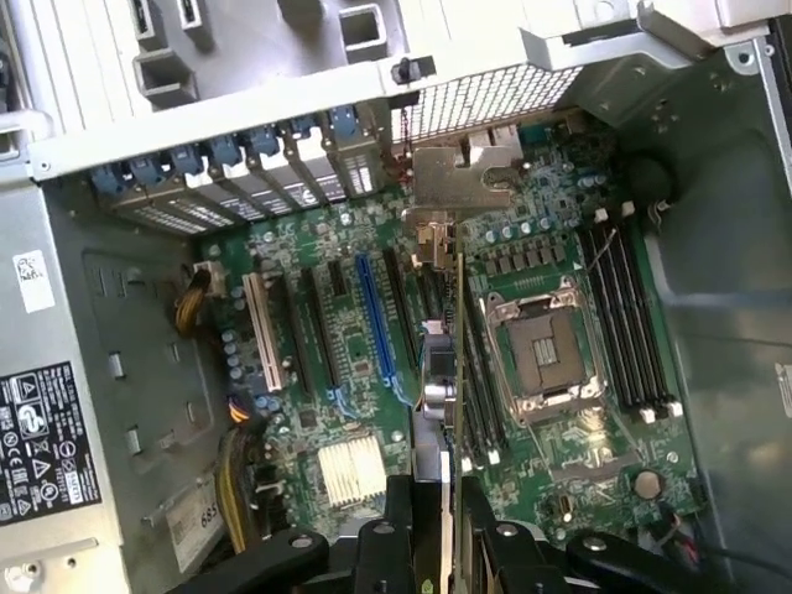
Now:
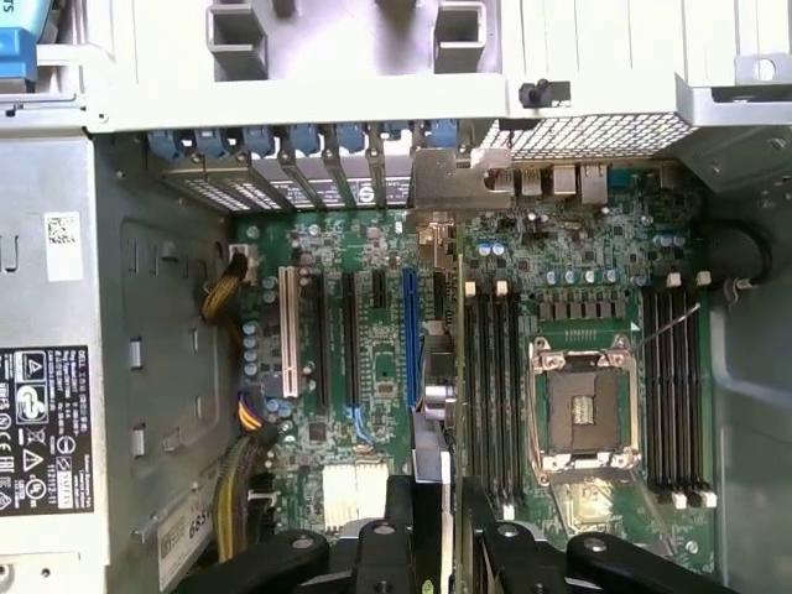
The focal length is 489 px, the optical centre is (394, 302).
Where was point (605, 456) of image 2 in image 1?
[575, 389]
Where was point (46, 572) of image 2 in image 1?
[72, 562]
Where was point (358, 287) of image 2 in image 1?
[318, 280]
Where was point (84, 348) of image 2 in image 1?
[67, 363]
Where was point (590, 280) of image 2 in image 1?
[527, 231]
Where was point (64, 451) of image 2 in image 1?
[67, 454]
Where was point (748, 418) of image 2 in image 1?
[692, 326]
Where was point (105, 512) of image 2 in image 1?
[111, 500]
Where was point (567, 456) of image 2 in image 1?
[539, 396]
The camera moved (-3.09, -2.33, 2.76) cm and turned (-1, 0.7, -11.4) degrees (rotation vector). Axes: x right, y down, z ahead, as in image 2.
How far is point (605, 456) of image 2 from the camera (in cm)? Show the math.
Same point in image 1: (575, 389)
Lens distortion: small
With the camera's turn undone = (575, 389) rotated by (1, -0.7, 11.4) degrees = (548, 413)
Disparity in x = 548 - 605 = -57 px
Pixels from centre = 548 - 394 = 154 px
Depth = (focal length · move right - pixels from centre · move ahead) / disparity = (489 · (-3.09) - 154 · 2.76) / (-57) = (-1511.01 - 425.04) / (-57) = -1936.05 / (-57) = 34.0 cm
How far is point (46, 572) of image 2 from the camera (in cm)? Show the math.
Same point in image 1: (72, 562)
Lens distortion: small
With the camera's turn undone = (72, 562) rotated by (1, -0.7, 11.4) degrees = (22, 484)
Disparity in y = 484 - 572 = -88 px
Pixels from centre = 484 - 302 = 182 px
Depth = (focal length · move down - pixels from centre · move ahead) / disparity = (489 · (-2.33) - 182 · 2.76) / (-88) = (-1139.37 - 502.32) / (-88) = -1641.69 / (-88) = 18.7 cm
